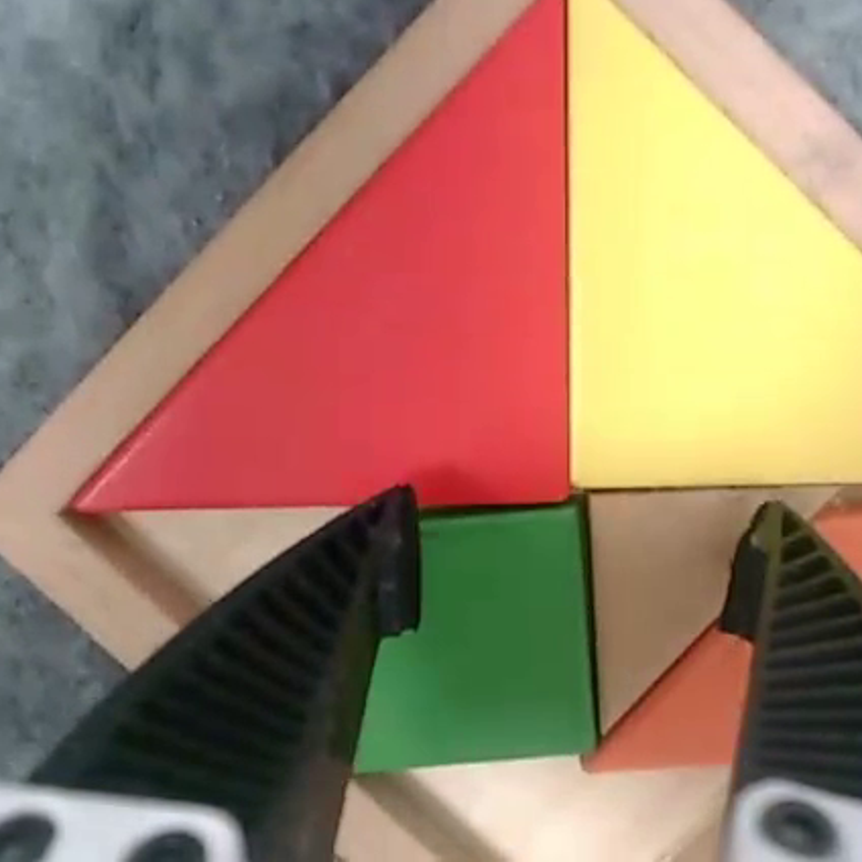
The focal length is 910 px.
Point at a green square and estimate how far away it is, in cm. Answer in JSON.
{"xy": [482, 629], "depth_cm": 12.9}
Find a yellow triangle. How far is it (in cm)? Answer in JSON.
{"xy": [736, 314], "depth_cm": 12.6}
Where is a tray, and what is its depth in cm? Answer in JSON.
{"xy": [271, 242], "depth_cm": 12.6}
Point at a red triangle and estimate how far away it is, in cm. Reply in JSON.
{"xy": [393, 336], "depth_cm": 12.7}
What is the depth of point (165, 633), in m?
0.131
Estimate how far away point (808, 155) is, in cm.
12.3
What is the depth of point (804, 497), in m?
0.128
